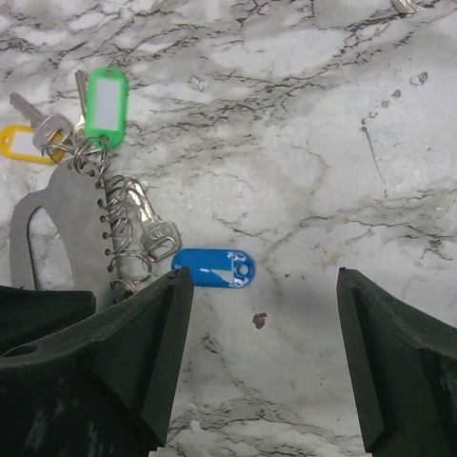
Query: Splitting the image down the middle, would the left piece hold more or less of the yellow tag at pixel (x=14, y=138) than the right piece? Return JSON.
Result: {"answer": "more"}
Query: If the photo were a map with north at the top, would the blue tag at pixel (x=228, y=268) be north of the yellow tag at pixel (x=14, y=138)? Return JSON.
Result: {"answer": "no"}
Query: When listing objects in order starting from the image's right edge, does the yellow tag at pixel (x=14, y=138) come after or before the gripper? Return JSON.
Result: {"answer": "after"}
